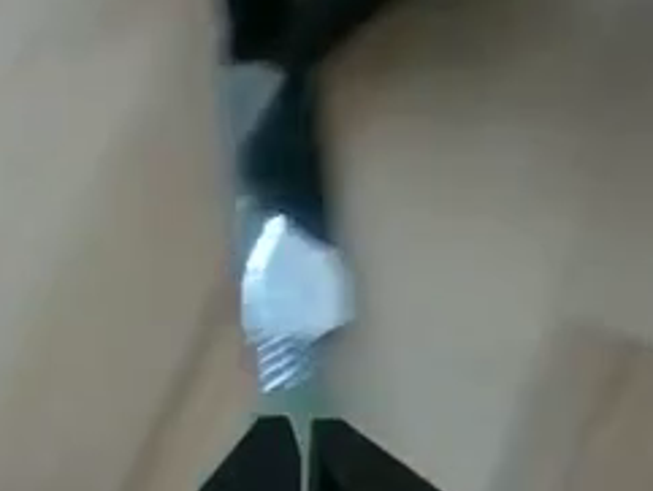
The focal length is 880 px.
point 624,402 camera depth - 16.2cm
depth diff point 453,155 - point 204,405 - 2.5cm
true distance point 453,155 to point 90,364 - 8.2cm
